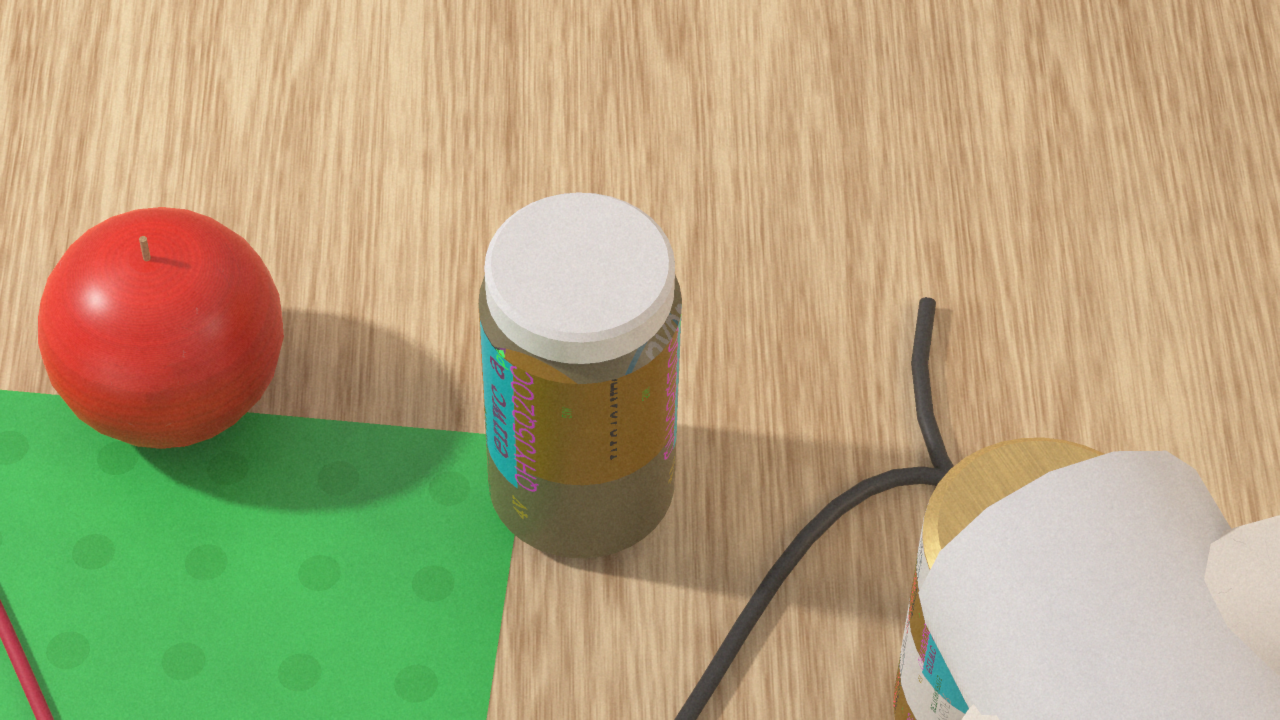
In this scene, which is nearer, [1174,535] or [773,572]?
[1174,535]

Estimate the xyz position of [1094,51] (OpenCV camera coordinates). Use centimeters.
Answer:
(17.7, -12.0, 108.7)

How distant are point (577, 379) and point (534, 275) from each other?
0.113 feet

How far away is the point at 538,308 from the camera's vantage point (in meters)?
0.850

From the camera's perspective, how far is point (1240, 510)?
3.154 ft

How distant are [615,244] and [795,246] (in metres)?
0.175

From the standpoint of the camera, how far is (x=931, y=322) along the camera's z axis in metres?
1.001

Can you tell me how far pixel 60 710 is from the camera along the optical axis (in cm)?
90.9

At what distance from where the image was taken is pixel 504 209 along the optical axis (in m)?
1.036

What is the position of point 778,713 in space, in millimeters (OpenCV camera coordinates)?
(45, 115, 912)

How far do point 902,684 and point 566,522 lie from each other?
12.4 cm

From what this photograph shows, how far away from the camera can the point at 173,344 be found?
3.004 ft

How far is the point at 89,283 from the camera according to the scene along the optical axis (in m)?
0.922

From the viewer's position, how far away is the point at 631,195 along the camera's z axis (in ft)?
3.416

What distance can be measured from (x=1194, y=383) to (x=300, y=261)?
32.5 cm

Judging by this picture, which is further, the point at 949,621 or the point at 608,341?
the point at 608,341

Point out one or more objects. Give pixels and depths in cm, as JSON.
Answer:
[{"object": "jar", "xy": [580, 373], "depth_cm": 85.8}]

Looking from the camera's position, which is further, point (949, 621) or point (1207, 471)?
point (1207, 471)
